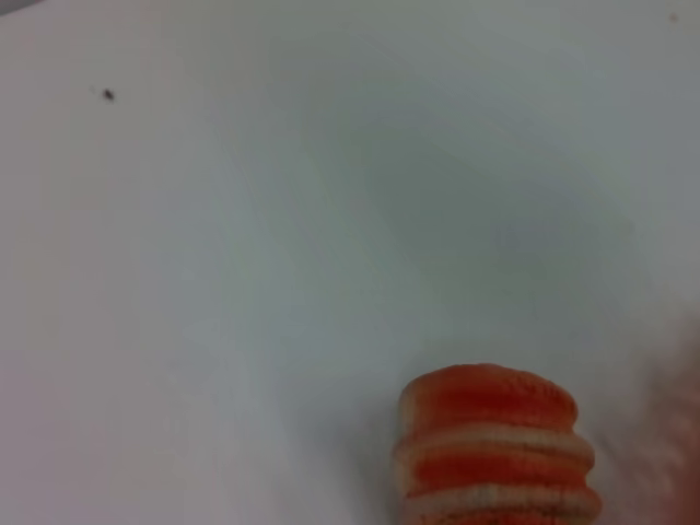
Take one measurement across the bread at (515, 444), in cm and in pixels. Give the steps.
Physical span ~ 6.0 cm
Endpoints: (396, 444), (588, 444)
Apparent span = 588 - 396 = 192 px
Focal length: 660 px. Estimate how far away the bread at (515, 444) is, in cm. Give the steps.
Distance = focal length * physical span / apparent span = 660 * 6.0 / 192 = 20.6 cm
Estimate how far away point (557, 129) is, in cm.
30.0
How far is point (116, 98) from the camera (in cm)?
26.8
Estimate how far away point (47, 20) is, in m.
0.277
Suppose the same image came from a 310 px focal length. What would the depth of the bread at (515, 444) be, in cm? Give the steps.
Distance = focal length * physical span / apparent span = 310 * 6.0 / 192 = 9.7 cm
